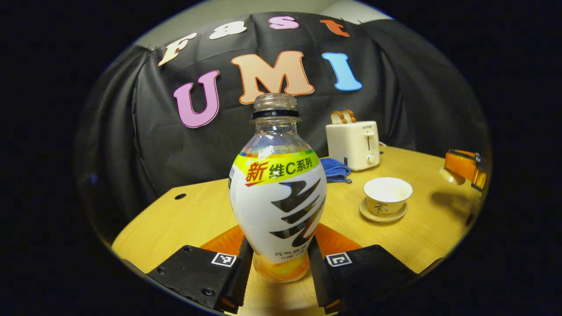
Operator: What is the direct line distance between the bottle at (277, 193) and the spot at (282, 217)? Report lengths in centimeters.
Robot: 1.7
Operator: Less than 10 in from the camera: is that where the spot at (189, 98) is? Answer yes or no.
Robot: No
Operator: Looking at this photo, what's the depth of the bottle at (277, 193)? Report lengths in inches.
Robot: 2.6
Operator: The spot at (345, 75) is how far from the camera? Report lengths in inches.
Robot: 23.3
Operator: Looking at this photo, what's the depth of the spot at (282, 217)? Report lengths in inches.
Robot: 2.7
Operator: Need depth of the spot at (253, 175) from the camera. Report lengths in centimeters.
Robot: 6.9
